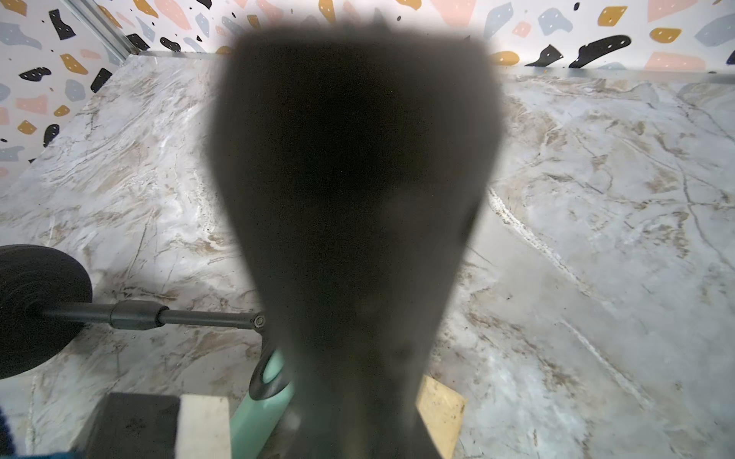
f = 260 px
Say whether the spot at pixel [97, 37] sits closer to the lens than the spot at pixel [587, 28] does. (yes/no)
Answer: no
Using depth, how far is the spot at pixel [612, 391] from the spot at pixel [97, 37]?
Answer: 952 millimeters
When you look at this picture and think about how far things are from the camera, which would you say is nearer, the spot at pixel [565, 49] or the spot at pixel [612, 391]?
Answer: the spot at pixel [612, 391]
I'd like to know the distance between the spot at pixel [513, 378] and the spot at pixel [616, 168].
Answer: 218 millimeters
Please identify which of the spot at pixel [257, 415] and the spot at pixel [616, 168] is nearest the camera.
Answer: the spot at pixel [257, 415]
